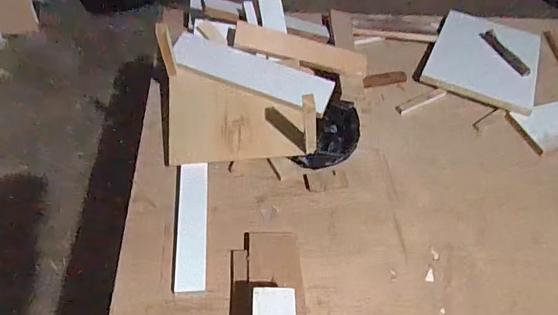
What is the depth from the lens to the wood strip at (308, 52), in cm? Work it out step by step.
Edge pixels: (234, 33), (366, 67)
True size across the line of sight ≈ 28.7 cm
Size in pixels = √((366 − 234)² + (67 − 33)²) = 136 px
Focal length ≈ 430 px
Depth = focal length × true size / size in pixels = 430 × 28.7 / 136 = 90.7 cm
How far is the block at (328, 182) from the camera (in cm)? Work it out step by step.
Edge pixels: (304, 184), (346, 176)
True size across the line of sight ≈ 8.0 cm
Size in pixels = √((346 − 304)² + (184 − 176)²) = 43 px
Depth = focal length × true size / size in pixels = 430 × 8.0 / 43 = 80.0 cm
